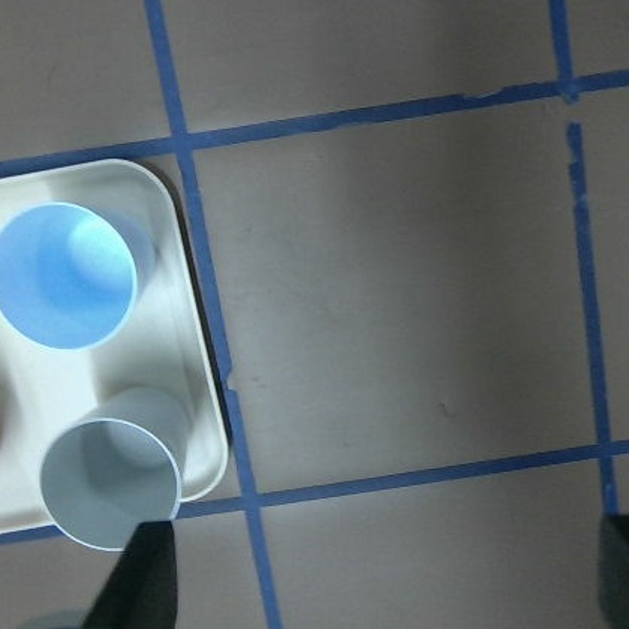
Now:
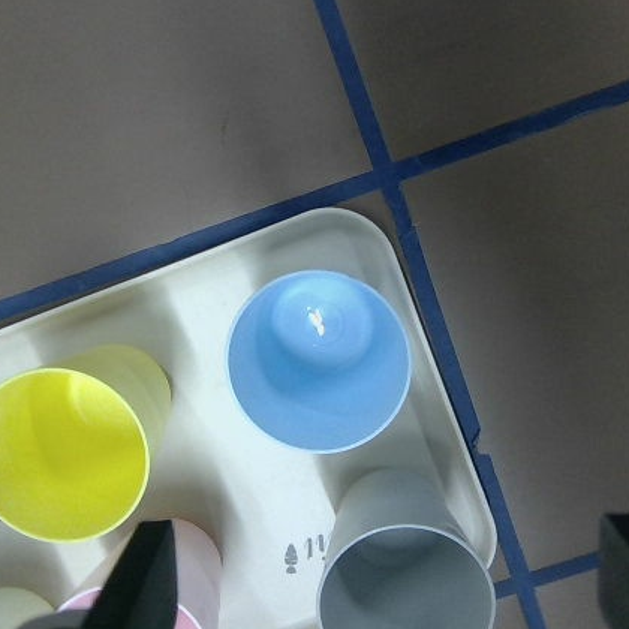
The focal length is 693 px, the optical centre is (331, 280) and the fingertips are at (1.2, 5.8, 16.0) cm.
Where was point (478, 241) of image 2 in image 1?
[250, 212]
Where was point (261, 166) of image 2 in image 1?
[77, 115]
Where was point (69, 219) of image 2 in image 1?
out of view
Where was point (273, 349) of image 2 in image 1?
[60, 268]
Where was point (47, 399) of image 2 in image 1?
out of view
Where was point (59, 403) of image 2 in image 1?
out of view
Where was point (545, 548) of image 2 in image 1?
[274, 477]
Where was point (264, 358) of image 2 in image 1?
[45, 273]
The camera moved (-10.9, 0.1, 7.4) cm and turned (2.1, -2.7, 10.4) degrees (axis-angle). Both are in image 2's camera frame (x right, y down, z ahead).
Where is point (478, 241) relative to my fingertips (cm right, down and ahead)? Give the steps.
Same point in image 1: (250, 212)
Lens distortion: small
Without the rotation = (250, 212) rotated by (-2.1, 2.7, -10.4) degrees = (274, 250)
Shift in x = 274 − 478 = -204 px
Pixels from centre = 274 − 331 = -57 px
Depth = (focal length × move right − pixels from centre × move ahead) ÷ shift = (693 × (-10.9) − (-57) × 7.4) ÷ (-204) = (-7553.7 − (-421.8)) ÷ (-204) = -7131.9 ÷ (-204) = 35.0 cm
Right of the camera = (x − centre x) × depth ÷ focal length = (478 − 331) × 35.0 ÷ 693 = 7.4 cm
Down from the camera = (y − centre y) × depth ÷ focal length = (241 − 280) × 35.0 ÷ 693 = -2.0 cm
From the fingertips = (right, down, depth) − fingertips = (7.4, -2.0, 35.0) − (1.2, 5.8, 16.0) = (6.2, -7.8, 19.0) cm
Would the fingertips close on that exact spot? no
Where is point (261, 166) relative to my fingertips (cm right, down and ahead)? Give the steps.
Same point in image 1: (77, 115)
Lens distortion: small
Without the rotation = (77, 115) rotated by (-2.1, 2.7, -10.4) degrees = (92, 188)
Shift in x = 92 − 261 = -169 px
Pixels from centre = 92 − 331 = -239 px
Depth = (focal length × move right − pixels from centre × move ahead) ÷ shift = (693 × (-10.9) − (-239) × 7.4) ÷ (-169) = (-7553.7 − (-1768.6)) ÷ (-169) = -5785.1 ÷ (-169) = 34.2 cm
Right of the camera = (x − centre x) × depth ÷ focal length = (261 − 331) × 34.2 ÷ 693 = -3.5 cm
Down from the camera = (y − centre y) × depth ÷ focal length = (166 − 280) × 34.2 ÷ 693 = -5.6 cm
From the fingertips = (right, down, depth) − fingertips = (-3.5, -5.6, 34.2) − (1.2, 5.8, 16.0) = (-4.7, -11.4, 18.2) cm
Would the fingertips close on that exact spot? no
